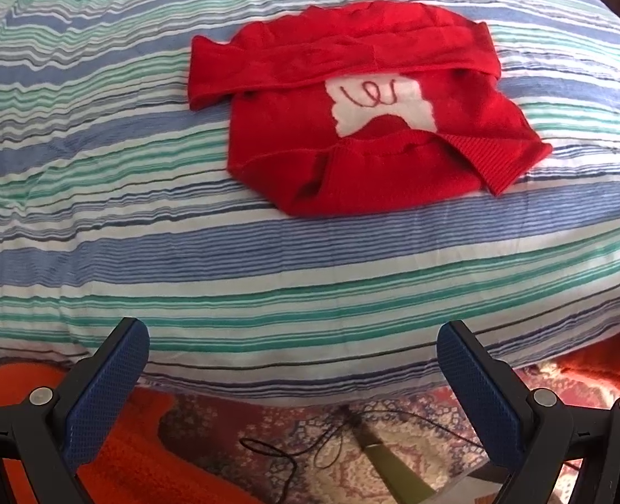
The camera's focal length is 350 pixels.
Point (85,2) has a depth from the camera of 22 inches.
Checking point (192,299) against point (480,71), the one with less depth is point (192,299).
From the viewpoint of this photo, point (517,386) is 3 inches away.
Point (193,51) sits 15 inches from the camera.
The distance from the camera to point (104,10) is 22 inches.
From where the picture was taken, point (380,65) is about 15 inches away.
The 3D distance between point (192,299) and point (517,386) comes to 10 inches.
